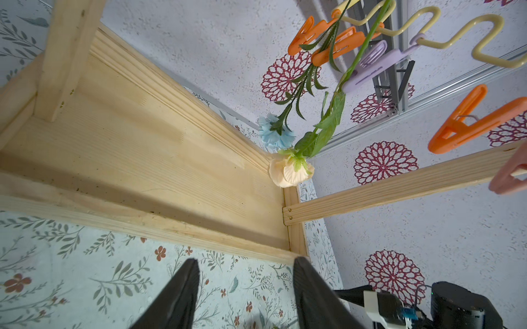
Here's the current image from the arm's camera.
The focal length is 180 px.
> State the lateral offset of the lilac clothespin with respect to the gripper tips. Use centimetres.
12.3 to the right
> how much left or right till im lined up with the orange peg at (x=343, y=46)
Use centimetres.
10.6 to the right
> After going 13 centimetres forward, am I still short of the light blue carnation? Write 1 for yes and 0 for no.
1
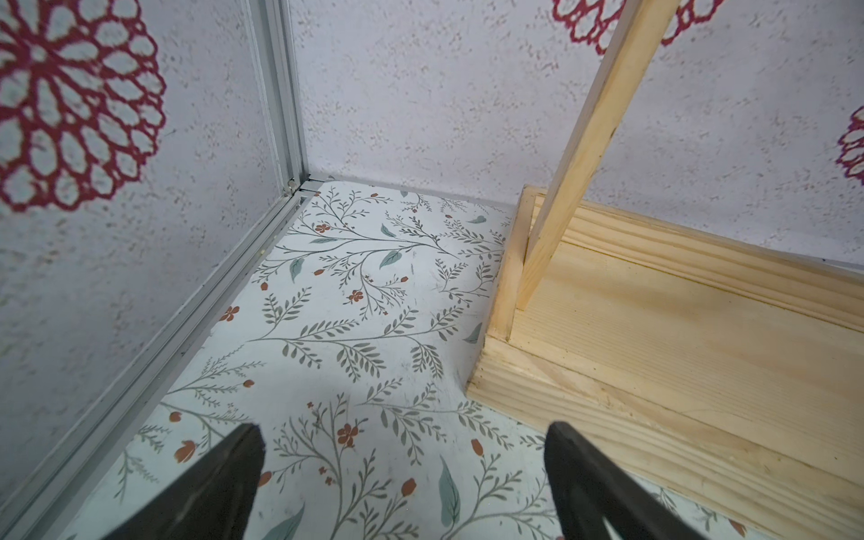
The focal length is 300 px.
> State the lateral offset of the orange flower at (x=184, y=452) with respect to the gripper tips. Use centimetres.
13.6 to the left
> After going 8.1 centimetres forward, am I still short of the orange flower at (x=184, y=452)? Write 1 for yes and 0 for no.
0
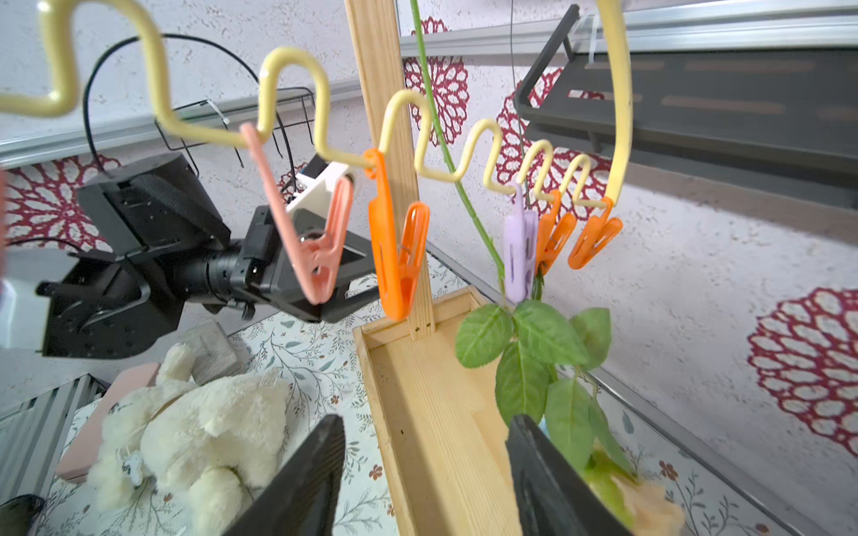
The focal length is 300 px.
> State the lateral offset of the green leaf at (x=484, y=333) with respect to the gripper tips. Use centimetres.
4.4 to the right
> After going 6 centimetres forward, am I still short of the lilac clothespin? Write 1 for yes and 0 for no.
1
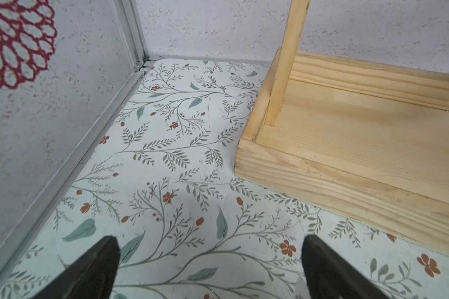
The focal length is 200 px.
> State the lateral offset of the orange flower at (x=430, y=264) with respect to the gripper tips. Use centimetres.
19.8 to the right
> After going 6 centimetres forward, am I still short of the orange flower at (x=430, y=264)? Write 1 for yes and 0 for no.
0
